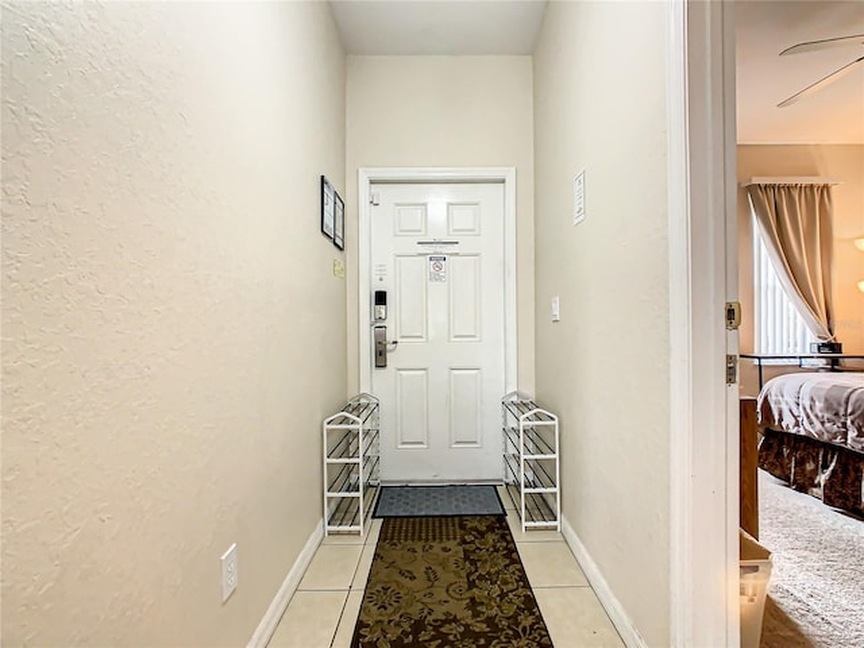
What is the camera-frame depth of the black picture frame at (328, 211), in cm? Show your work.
Edges: (327, 178), (327, 237)
Physical span across the view ≈ 30.9 cm
Span in the image = 237 - 178 = 59 px
Focal length ≈ 450 px
Depth = focal length * physical span / span in the image = 450 * 30.9 / 59 = 235.7 cm
